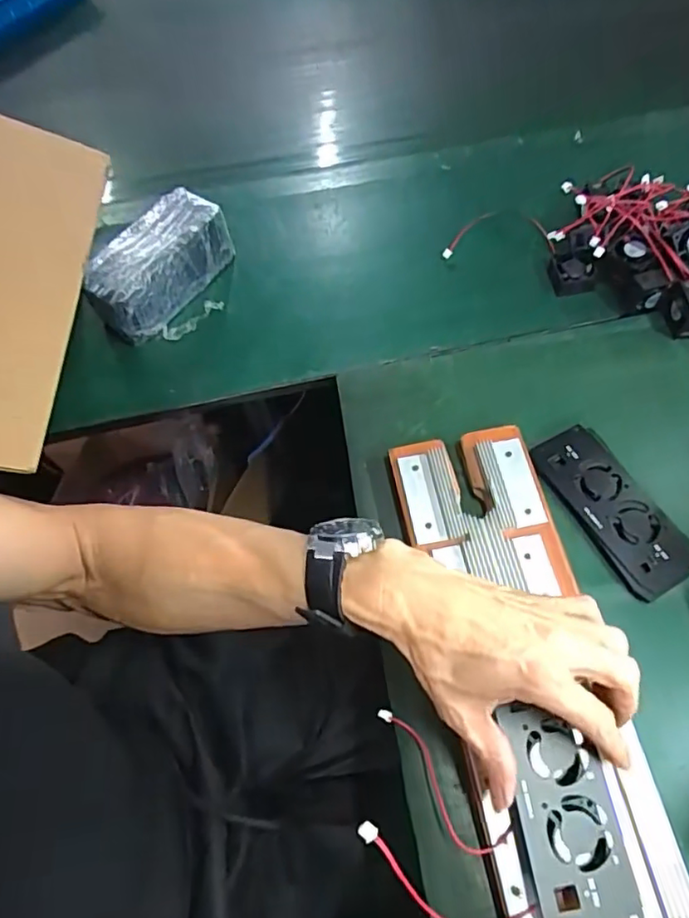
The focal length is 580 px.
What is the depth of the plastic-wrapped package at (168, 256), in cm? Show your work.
Endpoints: (99, 316), (224, 216)
Physical size ≈ 15.8 cm
Apparent size = √((224 − 99)² + (316 − 216)²) = 160 px
Distance from the camera = focal length × physical size / apparent size = 580 × 15.8 / 160 = 57.3 cm
